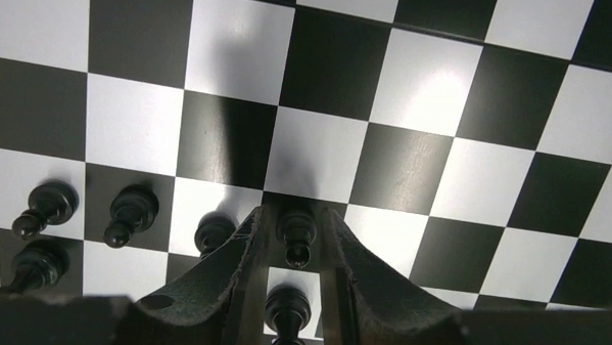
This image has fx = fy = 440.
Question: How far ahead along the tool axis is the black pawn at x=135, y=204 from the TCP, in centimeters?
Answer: 0.6 cm

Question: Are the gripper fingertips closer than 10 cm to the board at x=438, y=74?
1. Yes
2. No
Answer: 1.

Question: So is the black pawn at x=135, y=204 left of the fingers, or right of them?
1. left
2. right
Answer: 1.

